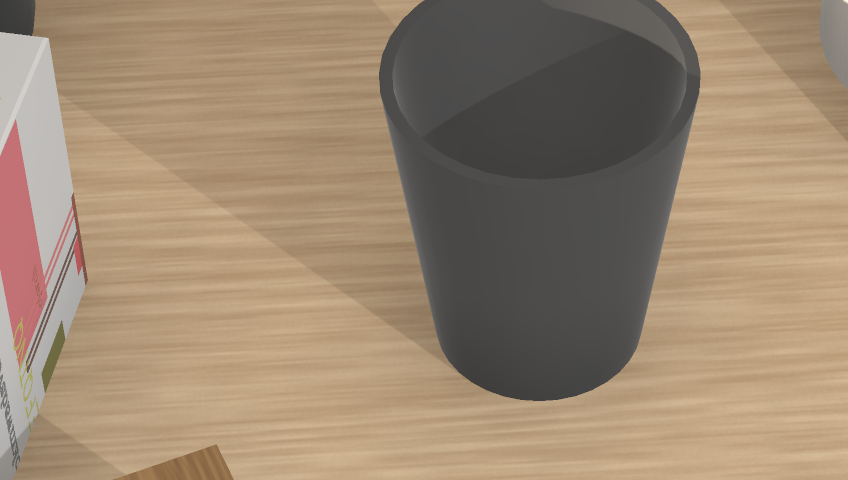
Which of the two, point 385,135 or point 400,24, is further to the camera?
point 385,135

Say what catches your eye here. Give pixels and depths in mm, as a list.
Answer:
- cup (539, 111): 702 mm

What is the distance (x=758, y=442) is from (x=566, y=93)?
0.09 m

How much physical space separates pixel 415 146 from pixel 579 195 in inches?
1.46

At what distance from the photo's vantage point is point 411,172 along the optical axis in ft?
2.14

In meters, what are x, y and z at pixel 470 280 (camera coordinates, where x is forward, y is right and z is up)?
(0.666, 0.010, -0.009)

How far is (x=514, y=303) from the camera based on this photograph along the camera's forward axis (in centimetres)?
66.7

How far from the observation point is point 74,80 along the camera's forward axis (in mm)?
777

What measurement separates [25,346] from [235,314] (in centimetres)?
6.0

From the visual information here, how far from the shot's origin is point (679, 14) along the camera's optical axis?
788mm

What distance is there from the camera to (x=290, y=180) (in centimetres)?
75.0

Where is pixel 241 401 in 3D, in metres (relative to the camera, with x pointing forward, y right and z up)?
(0.701, -0.043, -0.038)

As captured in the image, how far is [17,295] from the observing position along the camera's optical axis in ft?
2.20

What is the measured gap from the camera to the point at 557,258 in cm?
65.2

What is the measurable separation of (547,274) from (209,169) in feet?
0.42

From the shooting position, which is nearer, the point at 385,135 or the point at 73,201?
the point at 73,201

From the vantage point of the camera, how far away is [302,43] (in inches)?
30.88

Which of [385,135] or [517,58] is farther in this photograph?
[385,135]
